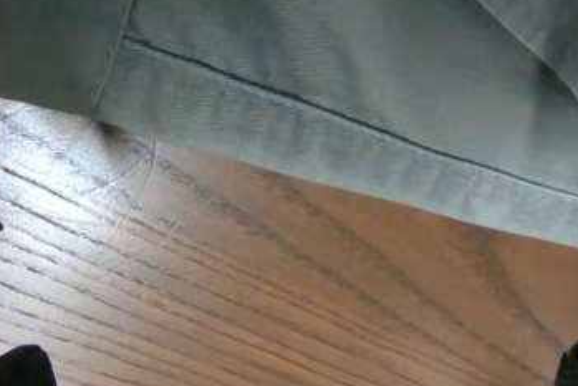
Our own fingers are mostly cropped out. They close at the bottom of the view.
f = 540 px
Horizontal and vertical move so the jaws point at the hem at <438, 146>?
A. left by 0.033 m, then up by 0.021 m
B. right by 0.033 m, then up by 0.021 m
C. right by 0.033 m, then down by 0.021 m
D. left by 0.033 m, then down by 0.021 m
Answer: B.
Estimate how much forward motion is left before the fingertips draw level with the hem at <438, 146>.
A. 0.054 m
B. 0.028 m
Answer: A.
